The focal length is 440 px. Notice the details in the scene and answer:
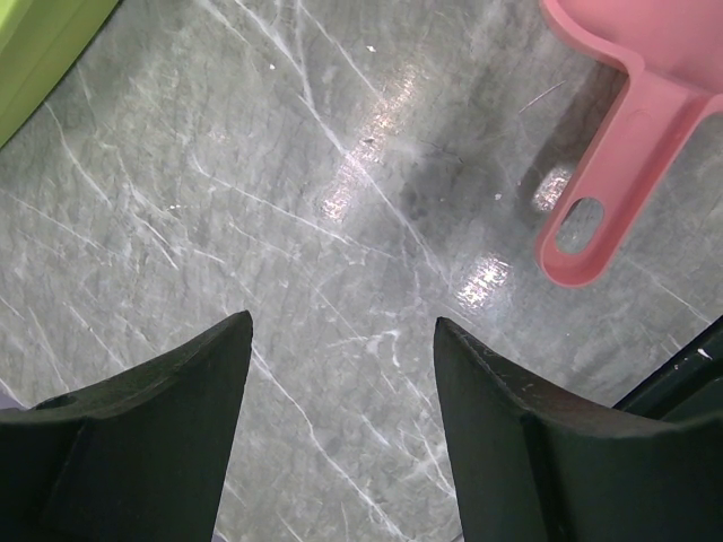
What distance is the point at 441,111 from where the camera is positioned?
0.202 meters

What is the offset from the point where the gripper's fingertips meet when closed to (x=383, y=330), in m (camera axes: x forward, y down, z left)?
(0.104, 0.015, -0.019)

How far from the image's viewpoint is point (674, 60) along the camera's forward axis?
17.2 centimetres

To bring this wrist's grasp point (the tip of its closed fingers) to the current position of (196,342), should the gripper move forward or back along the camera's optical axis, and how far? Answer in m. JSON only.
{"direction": "back", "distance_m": 0.035}

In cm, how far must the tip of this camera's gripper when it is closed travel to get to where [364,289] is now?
9.8

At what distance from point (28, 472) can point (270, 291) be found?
8.30 inches

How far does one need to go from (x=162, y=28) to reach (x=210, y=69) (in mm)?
32

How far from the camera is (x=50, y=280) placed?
307 mm

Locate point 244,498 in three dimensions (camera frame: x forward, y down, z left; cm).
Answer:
(34.1, 17.5, 9.0)

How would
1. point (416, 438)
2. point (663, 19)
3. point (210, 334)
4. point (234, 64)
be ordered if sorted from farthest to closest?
point (416, 438)
point (234, 64)
point (663, 19)
point (210, 334)

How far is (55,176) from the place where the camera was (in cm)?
27.2

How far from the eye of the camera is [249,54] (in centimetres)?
21.5

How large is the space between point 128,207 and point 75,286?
8.3 centimetres

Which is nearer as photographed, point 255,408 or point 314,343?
point 314,343

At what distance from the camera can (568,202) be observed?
162mm

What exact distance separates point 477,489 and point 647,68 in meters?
0.177

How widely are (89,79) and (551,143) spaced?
24.5 cm

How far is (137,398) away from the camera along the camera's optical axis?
0.079 m

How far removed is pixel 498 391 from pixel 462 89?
15.5 cm

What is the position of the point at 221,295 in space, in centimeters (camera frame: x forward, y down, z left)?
(27.3, 1.3, 8.5)

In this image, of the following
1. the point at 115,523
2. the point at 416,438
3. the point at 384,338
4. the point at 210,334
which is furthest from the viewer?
the point at 416,438

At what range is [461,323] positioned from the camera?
239 mm

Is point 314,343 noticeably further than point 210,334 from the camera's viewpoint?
Yes

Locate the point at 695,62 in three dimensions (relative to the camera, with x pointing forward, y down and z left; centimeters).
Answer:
(17.1, -8.3, -13.1)

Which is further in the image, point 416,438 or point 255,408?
point 255,408

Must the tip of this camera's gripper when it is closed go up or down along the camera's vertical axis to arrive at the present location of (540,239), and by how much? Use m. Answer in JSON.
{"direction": "up", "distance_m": 0.031}

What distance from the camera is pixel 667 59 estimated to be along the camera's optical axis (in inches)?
6.80
